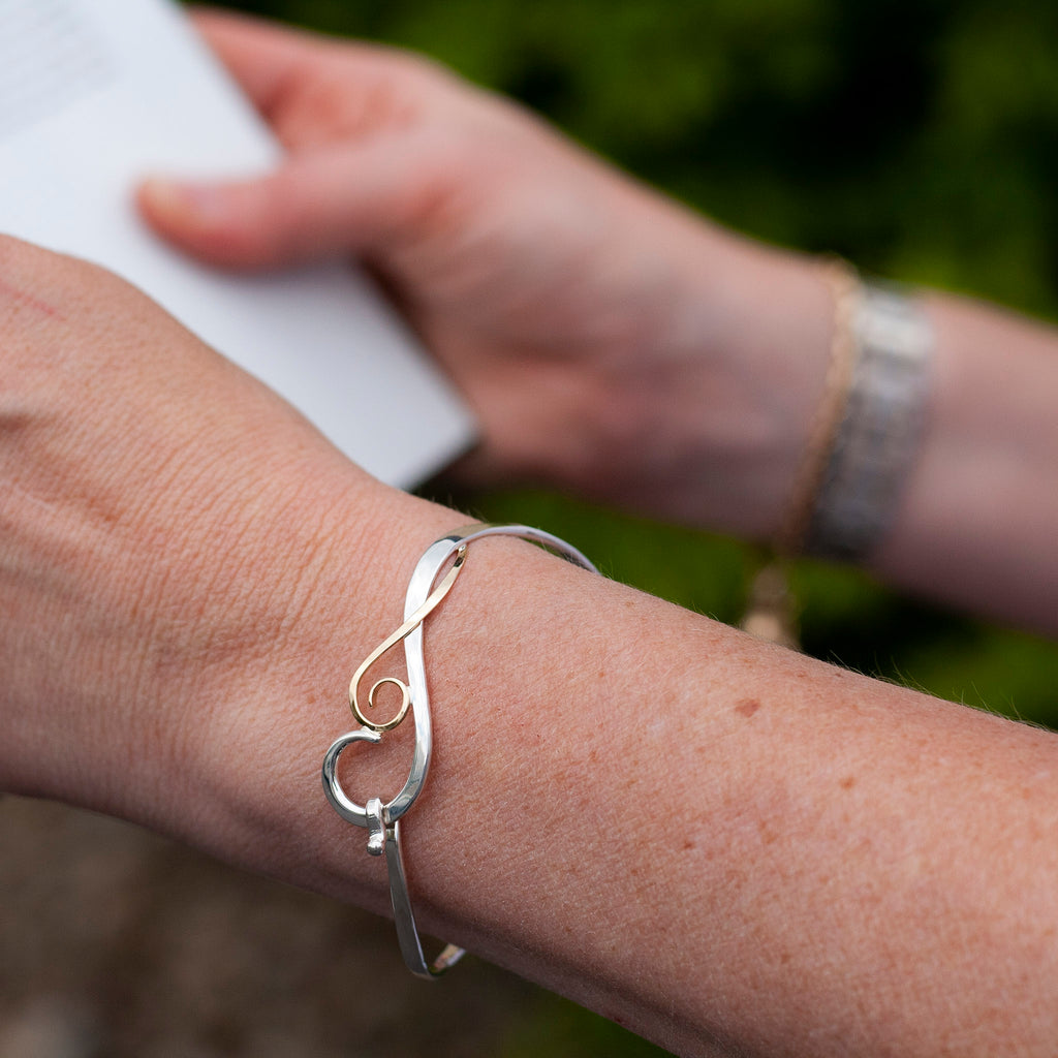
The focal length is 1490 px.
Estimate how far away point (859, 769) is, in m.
0.193
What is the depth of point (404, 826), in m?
0.208
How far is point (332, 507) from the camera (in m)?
0.217
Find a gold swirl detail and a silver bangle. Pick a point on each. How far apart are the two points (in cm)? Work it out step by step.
Gold swirl detail: at (392, 644), depth ~ 20.5 cm
Silver bangle: at (417, 706), depth ~ 20.2 cm
Offset across the image ~ 0.9 cm
Depth offset = 20.5 - 20.2 = 0.3 cm
Total distance = sqrt(offset across the image**2 + depth offset**2) = sqrt(0.9**2 + 0.3**2) = 0.9 cm
